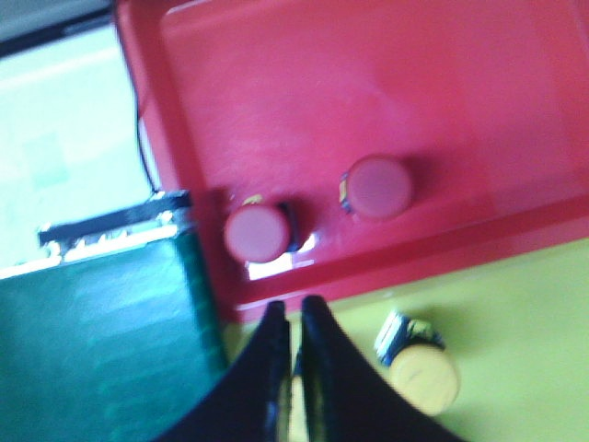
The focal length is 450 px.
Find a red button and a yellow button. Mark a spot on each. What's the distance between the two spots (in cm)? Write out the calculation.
Red button: at (256, 229), depth: about 25.6 cm
Yellow button: at (424, 377), depth: about 25.0 cm
Difference across the image: about 12.3 cm
Depth difference = 25.6 - 25.0 = 0.6 cm
Straight-line distance = sqrt(difference across the image^2 + depth difference^2) = sqrt(12.3^2 + 0.6^2) = 12.3 cm
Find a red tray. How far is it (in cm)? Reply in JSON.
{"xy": [267, 94], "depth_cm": 33.4}
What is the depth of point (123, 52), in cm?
31.8
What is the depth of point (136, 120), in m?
0.317
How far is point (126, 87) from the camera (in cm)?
34.8
